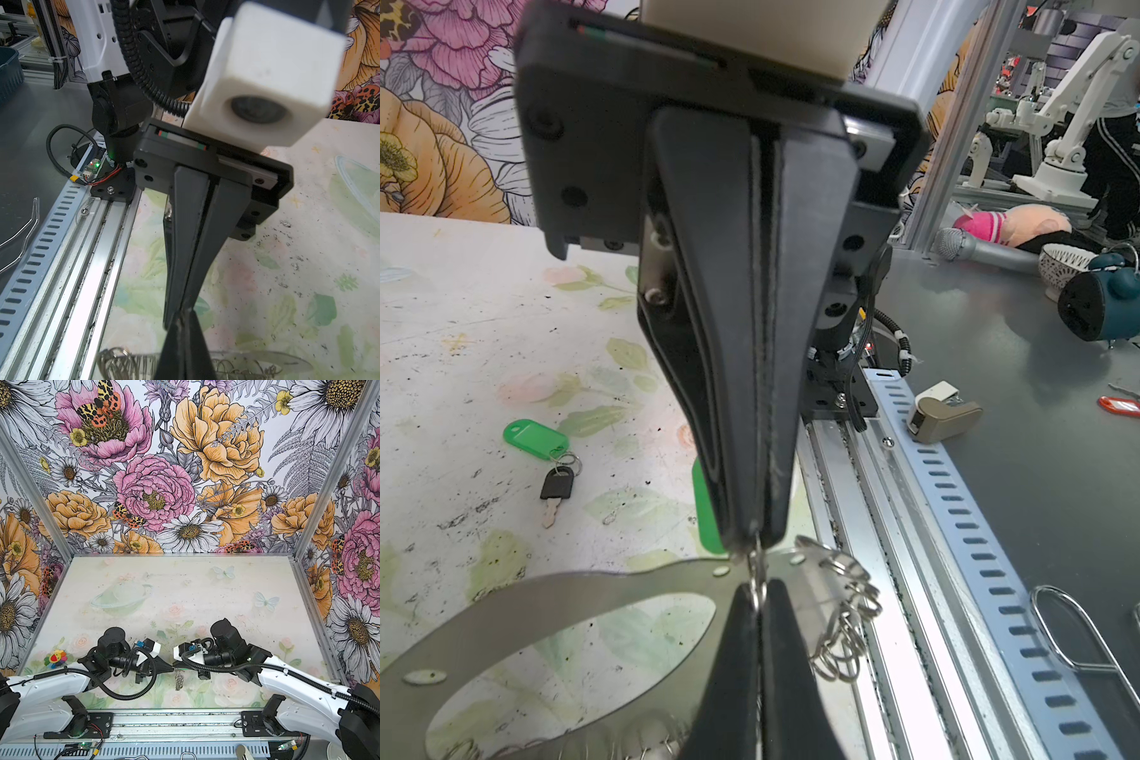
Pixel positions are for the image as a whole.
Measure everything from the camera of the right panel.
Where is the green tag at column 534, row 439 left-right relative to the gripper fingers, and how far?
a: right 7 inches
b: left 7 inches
b: left 7 inches
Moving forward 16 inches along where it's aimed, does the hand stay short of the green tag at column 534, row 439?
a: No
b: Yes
a: No
